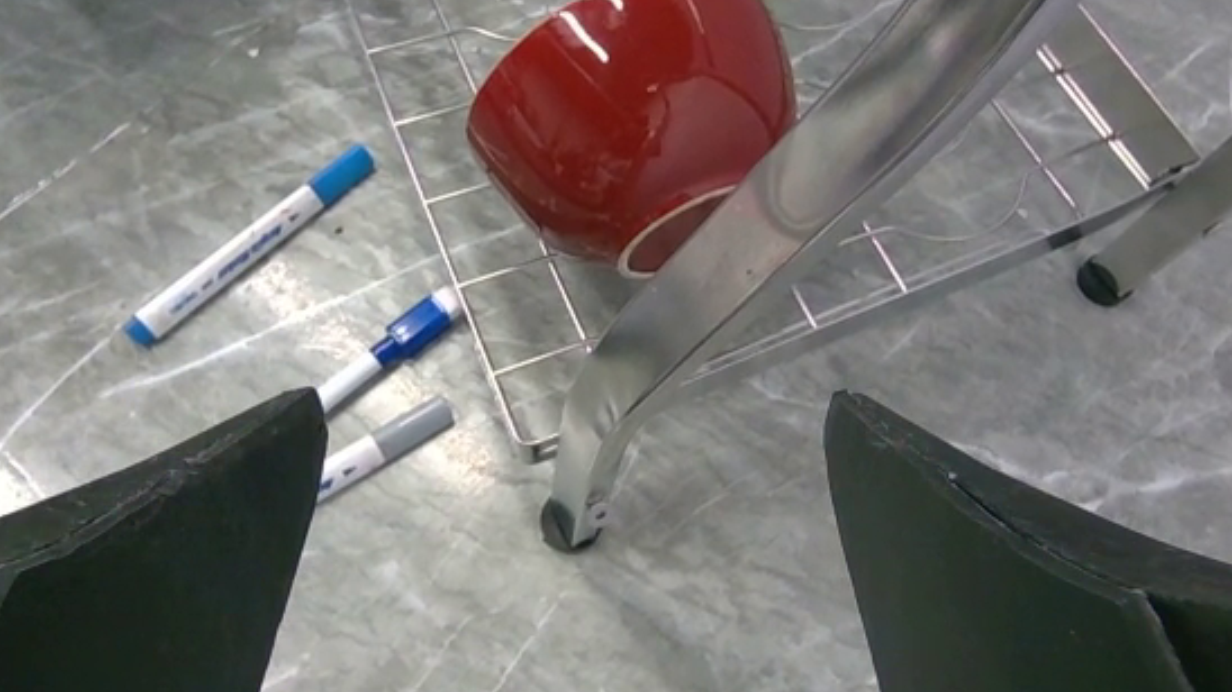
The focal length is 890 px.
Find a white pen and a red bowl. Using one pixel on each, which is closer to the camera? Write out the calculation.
White pen: pixel (351, 167), depth: about 38.5 cm
Red bowl: pixel (626, 115), depth: about 26.1 cm
Comparison: 26.1 < 38.5
Closer: red bowl
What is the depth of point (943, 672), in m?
0.098
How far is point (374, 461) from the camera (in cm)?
33.4
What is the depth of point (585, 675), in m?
0.312
